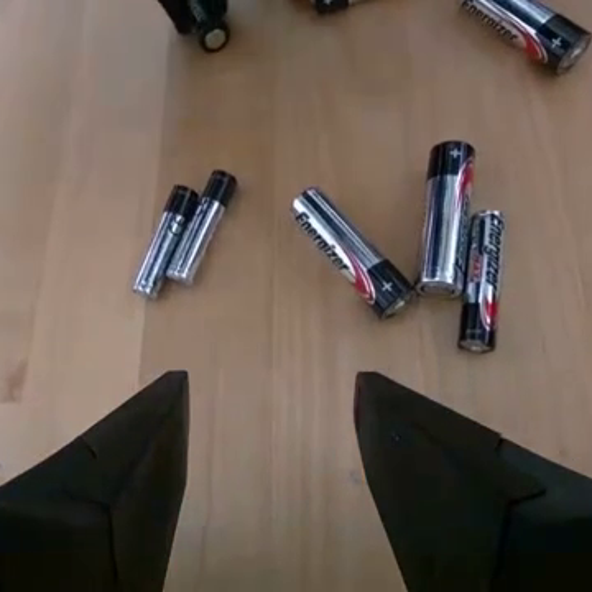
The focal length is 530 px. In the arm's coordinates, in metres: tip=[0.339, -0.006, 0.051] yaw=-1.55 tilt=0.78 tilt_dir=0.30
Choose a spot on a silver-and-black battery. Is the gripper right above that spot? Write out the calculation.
Silver-and-black battery: pixel (181, 204)
Where the gripper would land: (320, 435)
Offset right in the picture: about -0.043 m
Offset up in the picture: about 0.082 m
Picture right, in the arm's axes = (cos(yaw), sin(yaw)) = (cos(-1.55), sin(-1.55)) = (0.021, -1.000)
Picture up, in the arm's axes = (-sin(yaw), cos(yaw)) = (1.000, 0.021)
Move = offset right * picture right + offset up * picture up = -0.043 * (0.021, -1.000) + 0.082 * (1.000, 0.021) = (0.081, 0.045) m
Goal = tip + move = (0.339, -0.006) + (0.081, 0.045) = (0.420, 0.039) m
Distance to move = sqrt(0.081^2 + 0.045^2) = 0.093 m
Lined up (within 0.02 m)? 0.093 >= 0.02, so no
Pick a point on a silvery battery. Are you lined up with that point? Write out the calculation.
Silvery battery: pixel (451, 163)
Where the gripper would land: (320, 435)
Offset right in the picture: about 0.049 m
Offset up in the picture: about 0.079 m
Picture right, in the arm's axes = (cos(yaw), sin(yaw)) = (cos(-1.55), sin(-1.55)) = (0.021, -1.000)
Picture up, in the arm's axes = (-sin(yaw), cos(yaw)) = (1.000, 0.021)
Move = offset right * picture right + offset up * picture up = 0.049 * (0.021, -1.000) + 0.079 * (1.000, 0.021) = (0.080, -0.047) m
Goal = tip + move = (0.339, -0.006) + (0.080, -0.047) = (0.419, -0.053) m
Distance to move = sqrt(0.080^2 + (-0.047)^2) = 0.093 m
Lined up (within 0.02 m)? 0.093 >= 0.02, so no
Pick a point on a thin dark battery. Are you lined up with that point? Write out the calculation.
Thin dark battery: pixel (481, 314)
Where the gripper would land: (320, 435)
Offset right in the picture: about 0.050 m
Offset up in the picture: about 0.030 m
Picture right, in the arm's axes = (cos(yaw), sin(yaw)) = (cos(-1.55), sin(-1.55)) = (0.021, -1.000)
Picture up, in the arm's axes = (-sin(yaw), cos(yaw)) = (1.000, 0.021)
Move = offset right * picture right + offset up * picture up = 0.050 * (0.021, -1.000) + 0.030 * (1.000, 0.021) = (0.031, -0.049) m
Goal = tip + move = (0.339, -0.006) + (0.031, -0.049) = (0.370, -0.055) m
Distance to move = sqrt(0.031^2 + (-0.049)^2) = 0.058 m
Lined up (within 0.02 m)? 0.058 >= 0.02, so no
